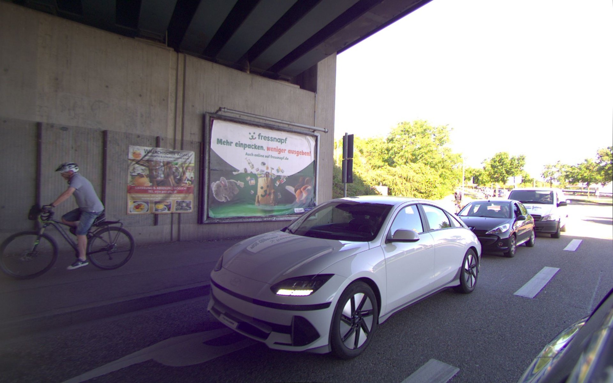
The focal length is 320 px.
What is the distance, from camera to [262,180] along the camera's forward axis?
9141 mm

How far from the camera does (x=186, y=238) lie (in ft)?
25.8

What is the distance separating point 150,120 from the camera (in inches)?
288

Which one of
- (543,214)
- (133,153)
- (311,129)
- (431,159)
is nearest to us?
(133,153)

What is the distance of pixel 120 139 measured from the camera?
6.93 metres

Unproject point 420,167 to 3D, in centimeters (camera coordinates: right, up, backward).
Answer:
(1791, 297, -4792)

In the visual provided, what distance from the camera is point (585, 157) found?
5597 cm

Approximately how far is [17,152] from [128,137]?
1.89 meters

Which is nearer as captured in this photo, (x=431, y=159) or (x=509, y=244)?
(x=509, y=244)

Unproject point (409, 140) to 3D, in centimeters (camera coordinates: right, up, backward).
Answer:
(2153, 917, -6387)

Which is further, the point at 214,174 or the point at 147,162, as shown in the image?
the point at 214,174

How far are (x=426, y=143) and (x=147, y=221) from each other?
53.2 metres

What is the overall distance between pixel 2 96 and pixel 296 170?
267 inches

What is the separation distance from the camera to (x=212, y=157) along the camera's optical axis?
815 centimetres

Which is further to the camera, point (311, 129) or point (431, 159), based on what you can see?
point (431, 159)

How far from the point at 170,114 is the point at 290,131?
11.4 feet

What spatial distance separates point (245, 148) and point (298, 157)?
190 centimetres

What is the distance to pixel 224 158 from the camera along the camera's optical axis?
8.34m

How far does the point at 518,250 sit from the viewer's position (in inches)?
315

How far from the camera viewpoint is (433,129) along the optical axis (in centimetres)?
5903

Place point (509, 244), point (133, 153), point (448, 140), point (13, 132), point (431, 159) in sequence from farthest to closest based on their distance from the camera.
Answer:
point (448, 140), point (431, 159), point (509, 244), point (133, 153), point (13, 132)

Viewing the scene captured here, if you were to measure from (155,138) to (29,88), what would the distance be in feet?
7.61

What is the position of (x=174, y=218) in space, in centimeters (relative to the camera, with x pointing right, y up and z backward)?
(-312, -72, -770)
